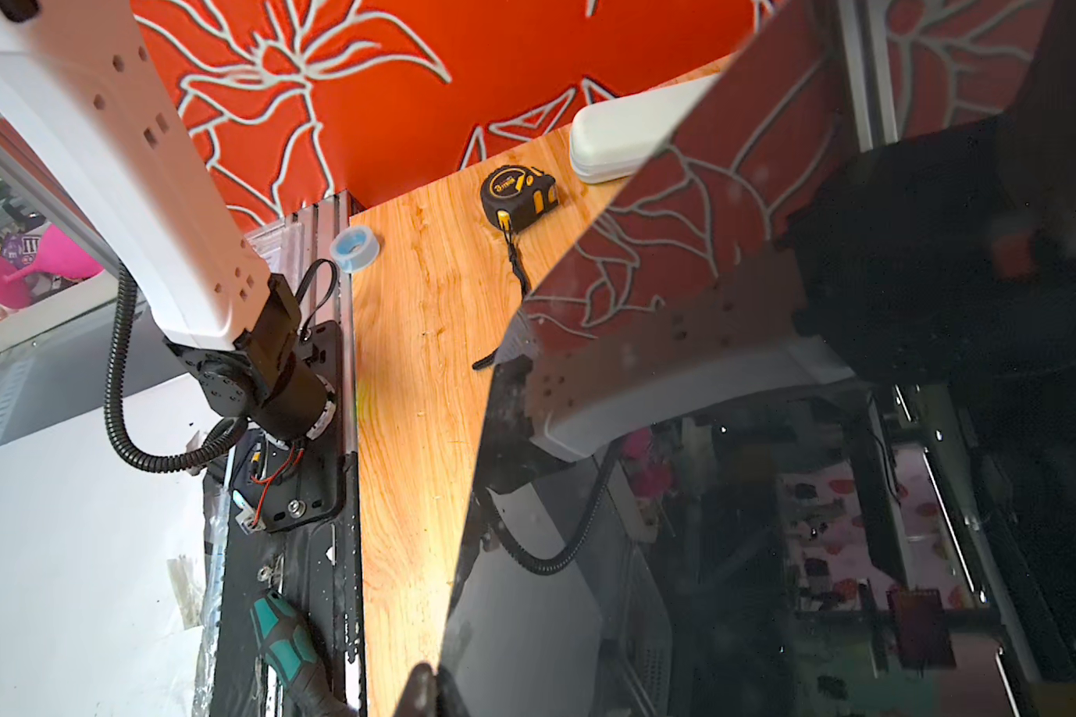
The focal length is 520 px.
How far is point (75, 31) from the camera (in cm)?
20.8
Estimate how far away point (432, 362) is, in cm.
47.4
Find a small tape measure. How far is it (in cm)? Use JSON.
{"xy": [515, 190], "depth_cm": 50.8}
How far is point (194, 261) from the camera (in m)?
0.294
